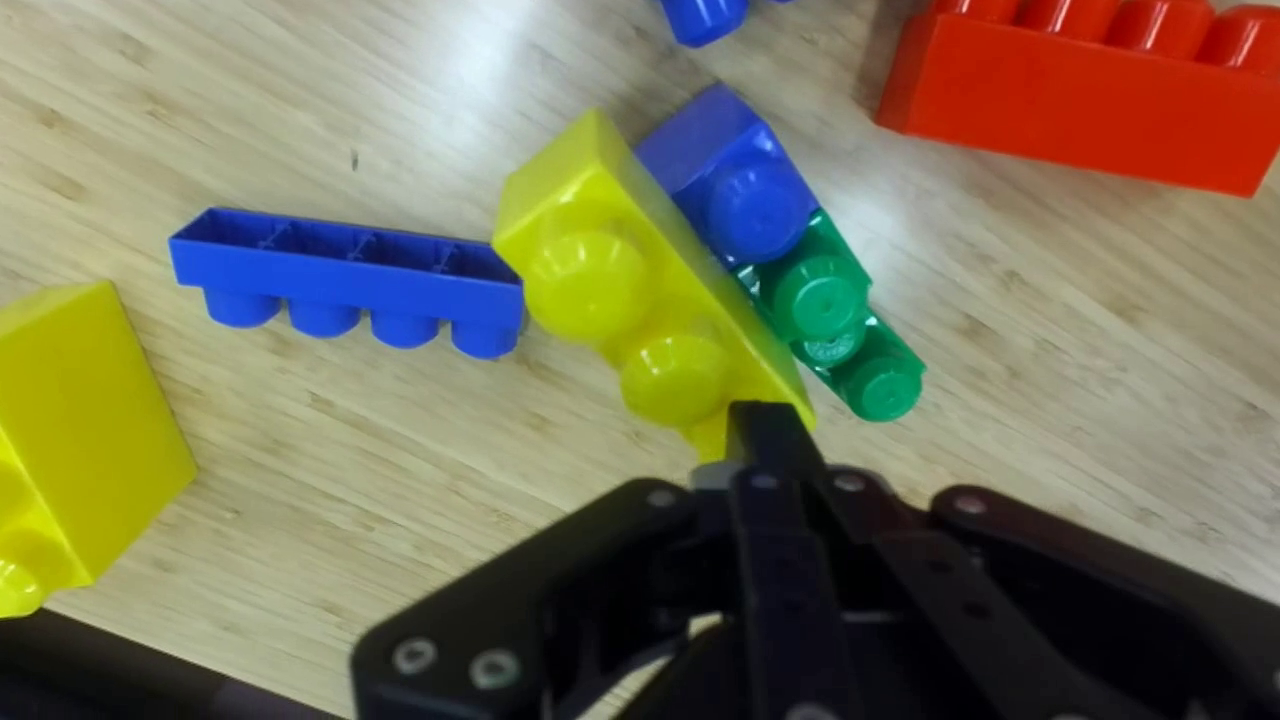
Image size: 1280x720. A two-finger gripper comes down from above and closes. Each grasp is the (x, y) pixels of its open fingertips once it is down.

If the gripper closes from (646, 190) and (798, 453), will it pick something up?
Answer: No

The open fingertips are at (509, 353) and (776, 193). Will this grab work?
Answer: Yes

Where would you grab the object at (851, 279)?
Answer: [[609, 96], [769, 394]]

